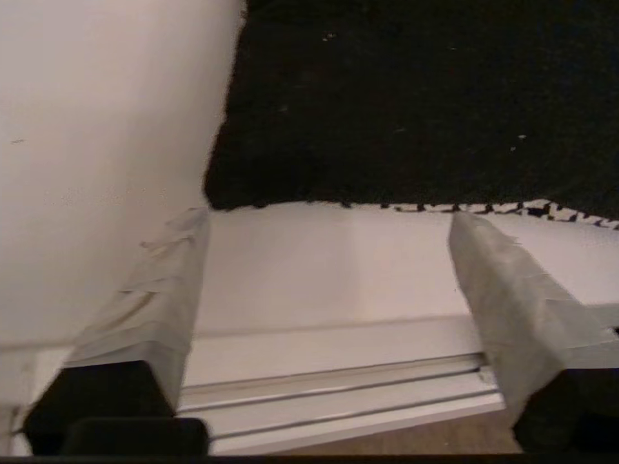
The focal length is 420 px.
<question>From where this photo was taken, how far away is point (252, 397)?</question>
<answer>63.1 cm</answer>
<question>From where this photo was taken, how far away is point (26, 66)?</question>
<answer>21.2 cm</answer>
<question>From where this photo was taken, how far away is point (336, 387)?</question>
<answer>69.1 cm</answer>
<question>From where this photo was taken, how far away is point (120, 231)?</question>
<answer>19.6 cm</answer>
